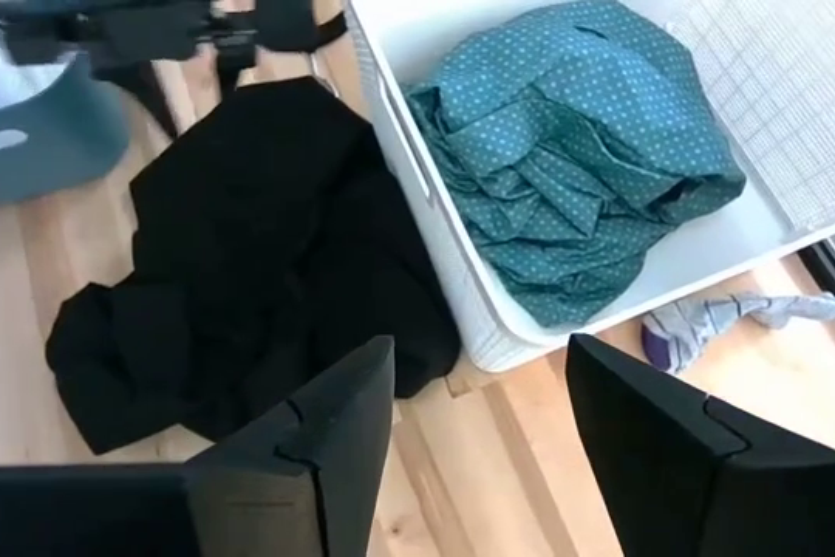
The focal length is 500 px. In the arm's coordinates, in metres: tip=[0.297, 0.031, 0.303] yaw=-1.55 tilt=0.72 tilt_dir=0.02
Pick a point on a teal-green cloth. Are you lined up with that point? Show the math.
Teal-green cloth: pixel (575, 140)
Where the gripper would land, going straight down: (460, 439)
Error right in the image ≈ 0.093 m
Error up in the image ≈ 0.224 m
Image right, in the arm's axes = (cos(yaw), sin(yaw)) = (cos(-1.55), sin(-1.55)) = (0.021, -1.000)
Image up, in the arm's axes = (-sin(yaw), cos(yaw)) = (1.000, 0.021)
Move = error right × image right + error up × image up = 0.093 × (0.021, -1.000) + 0.224 × (1.000, 0.021) = (0.226, -0.088) m
Target = tip + move = (0.297, 0.031) + (0.226, -0.088) = (0.523, -0.057) m
Distance to move = √(0.226² + (-0.088)²) = 0.243 m
Lined up (within 0.02 m)? 0.243 ≥ 0.02, so no
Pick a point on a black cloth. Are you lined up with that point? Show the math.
Black cloth: pixel (283, 269)
Where the gripper would land, going straight down: (460, 439)
Error right in the image ≈ -0.135 m
Error up in the image ≈ 0.119 m
Image right, in the arm's axes = (cos(yaw), sin(yaw)) = (cos(-1.55), sin(-1.55)) = (0.021, -1.000)
Image up, in the arm's axes = (-sin(yaw), cos(yaw)) = (1.000, 0.021)
Move = error right × image right + error up × image up = -0.135 × (0.021, -1.000) + 0.119 × (1.000, 0.021) = (0.116, 0.137) m
Target = tip + move = (0.297, 0.031) + (0.116, 0.137) = (0.413, 0.168) m
Distance to move = √(0.116² + 0.137²) = 0.180 m
Lined up (within 0.02 m)? 0.180 ≥ 0.02, so no
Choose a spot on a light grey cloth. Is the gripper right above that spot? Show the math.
Light grey cloth: pixel (691, 319)
Where the gripper would land, going straight down: (460, 439)
Error right in the image ≈ 0.191 m
Error up in the image ≈ 0.093 m
Image right, in the arm's axes = (cos(yaw), sin(yaw)) = (cos(-1.55), sin(-1.55)) = (0.021, -1.000)
Image up, in the arm's axes = (-sin(yaw), cos(yaw)) = (1.000, 0.021)
Move = error right × image right + error up × image up = 0.191 × (0.021, -1.000) + 0.093 × (1.000, 0.021) = (0.097, -0.189) m
Target = tip + move = (0.297, 0.031) + (0.097, -0.189) = (0.394, -0.158) m
Distance to move = √(0.097² + (-0.189)²) = 0.212 m
Lined up (within 0.02 m)? 0.212 ≥ 0.02, so no
